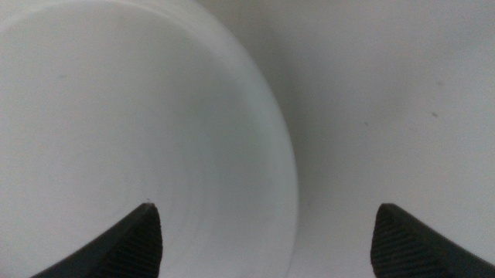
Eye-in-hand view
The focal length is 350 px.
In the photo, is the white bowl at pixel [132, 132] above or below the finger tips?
above

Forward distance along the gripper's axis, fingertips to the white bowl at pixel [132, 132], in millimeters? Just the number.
55

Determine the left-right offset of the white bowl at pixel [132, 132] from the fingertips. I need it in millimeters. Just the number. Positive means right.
-60

